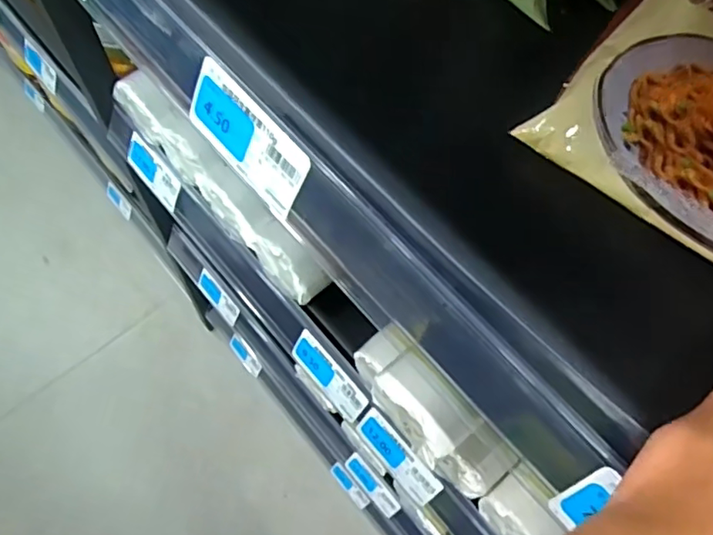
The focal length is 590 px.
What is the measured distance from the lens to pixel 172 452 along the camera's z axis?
1.123m

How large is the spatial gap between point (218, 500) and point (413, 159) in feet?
3.185

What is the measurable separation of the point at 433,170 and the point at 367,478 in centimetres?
51.4

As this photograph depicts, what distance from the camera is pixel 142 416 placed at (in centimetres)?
114.5

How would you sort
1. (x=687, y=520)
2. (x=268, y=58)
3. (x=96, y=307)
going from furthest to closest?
1. (x=96, y=307)
2. (x=268, y=58)
3. (x=687, y=520)

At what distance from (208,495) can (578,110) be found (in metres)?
1.021

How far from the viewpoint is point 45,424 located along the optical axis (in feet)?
3.584

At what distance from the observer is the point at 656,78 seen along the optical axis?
0.788 feet

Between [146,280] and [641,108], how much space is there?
1034 mm

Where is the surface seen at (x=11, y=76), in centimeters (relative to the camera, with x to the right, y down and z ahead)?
(-82.7, -45.7, 141.9)

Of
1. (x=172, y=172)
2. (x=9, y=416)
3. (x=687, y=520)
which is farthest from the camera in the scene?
(x=9, y=416)

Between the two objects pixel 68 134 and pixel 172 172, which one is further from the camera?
pixel 68 134

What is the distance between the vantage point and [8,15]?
0.813m

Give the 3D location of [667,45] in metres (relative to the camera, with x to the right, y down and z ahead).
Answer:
(0.129, -0.092, 0.244)

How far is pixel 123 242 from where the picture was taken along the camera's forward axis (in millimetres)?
1133

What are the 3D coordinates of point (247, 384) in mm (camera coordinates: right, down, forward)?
(-205, 219, 1110)

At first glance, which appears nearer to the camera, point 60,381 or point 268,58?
point 268,58

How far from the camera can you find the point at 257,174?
0.935ft

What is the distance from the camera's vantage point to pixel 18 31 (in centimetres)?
82.0

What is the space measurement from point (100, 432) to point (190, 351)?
0.224 metres

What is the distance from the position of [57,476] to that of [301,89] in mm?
1082

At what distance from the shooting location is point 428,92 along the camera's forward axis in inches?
11.67

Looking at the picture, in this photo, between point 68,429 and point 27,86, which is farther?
point 27,86
